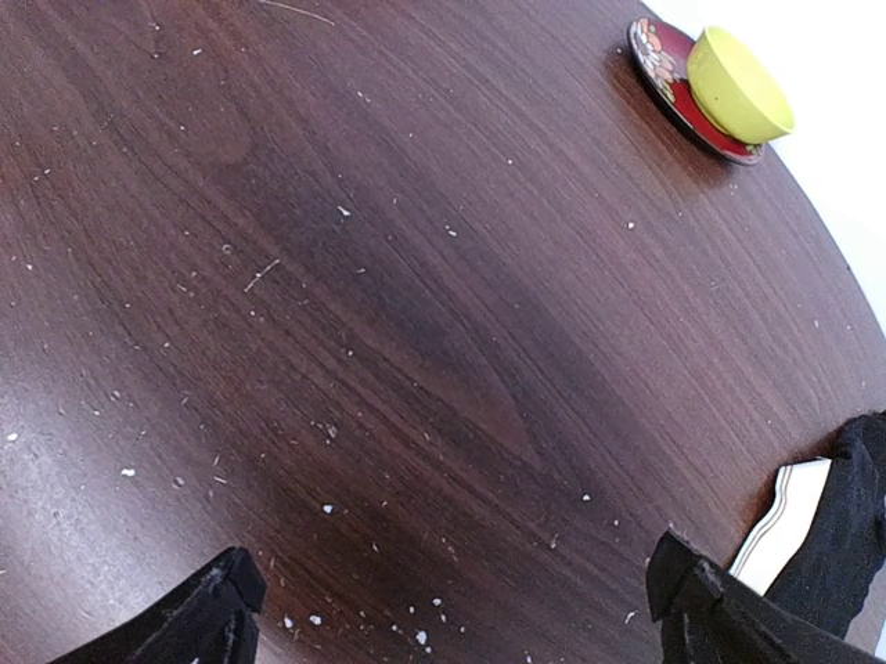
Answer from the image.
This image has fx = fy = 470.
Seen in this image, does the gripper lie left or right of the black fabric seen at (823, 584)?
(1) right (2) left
2
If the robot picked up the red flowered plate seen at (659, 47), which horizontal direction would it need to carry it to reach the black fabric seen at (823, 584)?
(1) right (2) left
1
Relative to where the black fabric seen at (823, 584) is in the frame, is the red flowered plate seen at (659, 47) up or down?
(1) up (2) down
1
